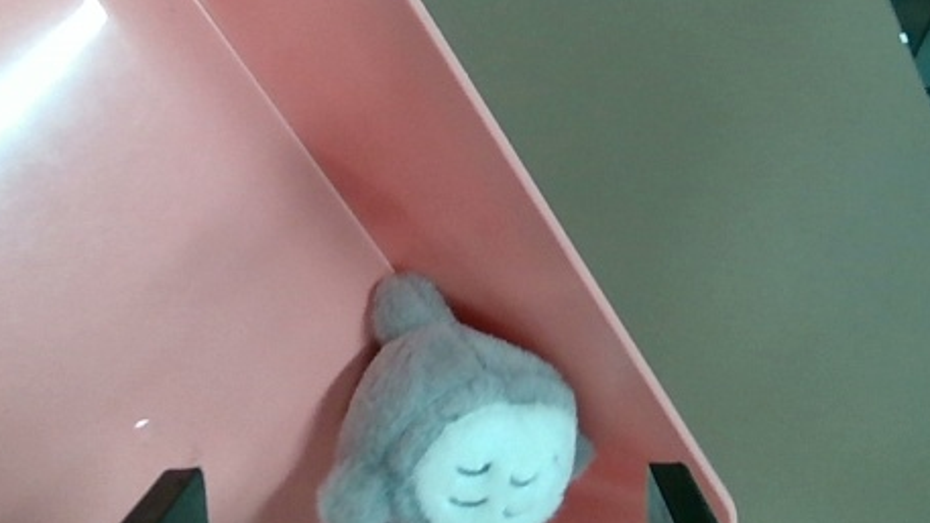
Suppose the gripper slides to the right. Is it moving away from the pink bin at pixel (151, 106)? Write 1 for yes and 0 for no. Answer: 1
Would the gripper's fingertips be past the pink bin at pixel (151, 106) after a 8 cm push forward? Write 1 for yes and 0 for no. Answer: 0
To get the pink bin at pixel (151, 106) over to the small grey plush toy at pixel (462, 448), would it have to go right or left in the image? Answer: Right.
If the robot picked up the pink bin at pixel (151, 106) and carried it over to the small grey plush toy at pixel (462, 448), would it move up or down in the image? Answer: Down.
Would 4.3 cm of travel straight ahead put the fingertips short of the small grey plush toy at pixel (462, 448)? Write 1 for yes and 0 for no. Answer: 1
